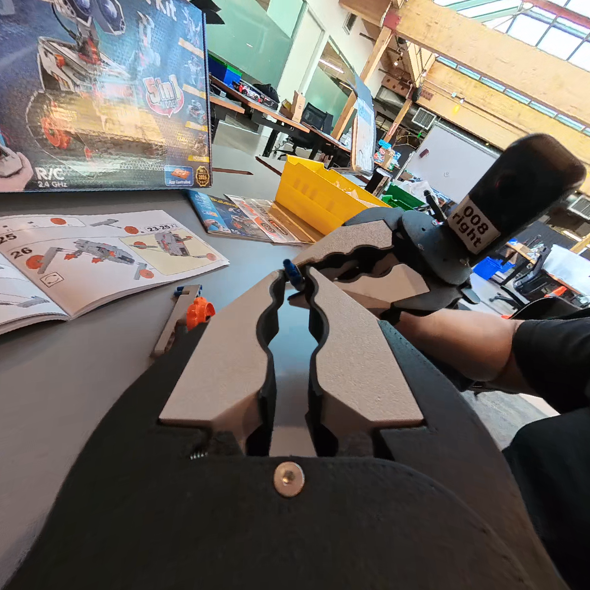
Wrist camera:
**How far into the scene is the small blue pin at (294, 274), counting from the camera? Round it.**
14 cm from the camera.

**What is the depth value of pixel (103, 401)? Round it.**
Maybe 17 cm.

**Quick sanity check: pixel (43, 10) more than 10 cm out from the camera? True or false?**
True

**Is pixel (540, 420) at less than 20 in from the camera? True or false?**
True

